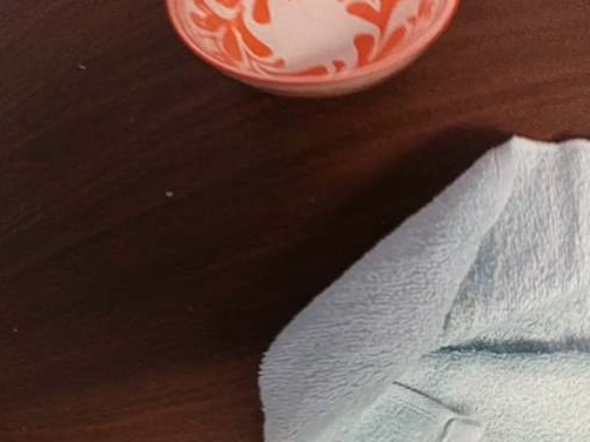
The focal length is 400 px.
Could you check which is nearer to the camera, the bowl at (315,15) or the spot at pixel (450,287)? the spot at pixel (450,287)
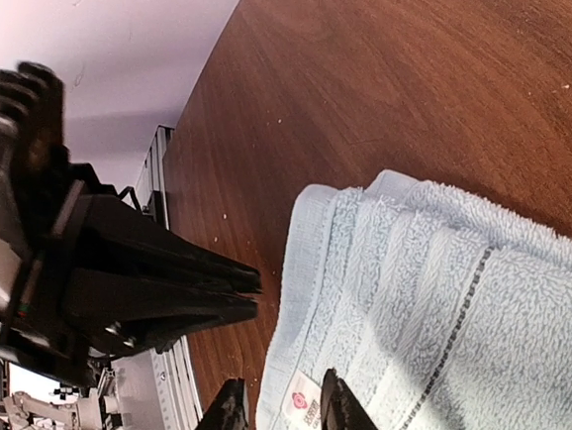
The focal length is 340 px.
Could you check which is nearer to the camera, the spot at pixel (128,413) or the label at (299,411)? the label at (299,411)
